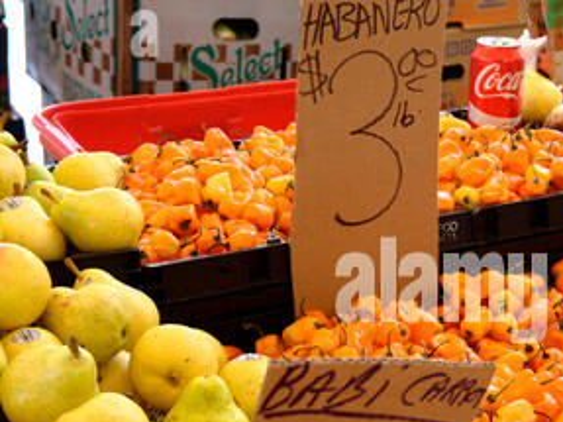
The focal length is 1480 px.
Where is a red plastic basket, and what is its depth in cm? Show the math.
Location: (163, 118)
Edge pixels: (40, 132), (293, 101)
Size in pixels = sqrt((293 - 40)**2 + (132 - 101)**2) = 255 px
True size ~ 34.8 cm
Depth = focal length * true size / size in pixels = 1480 * 34.8 / 255 = 202.0 cm
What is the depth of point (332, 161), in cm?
145.9
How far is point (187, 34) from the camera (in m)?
2.362
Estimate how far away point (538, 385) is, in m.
1.442
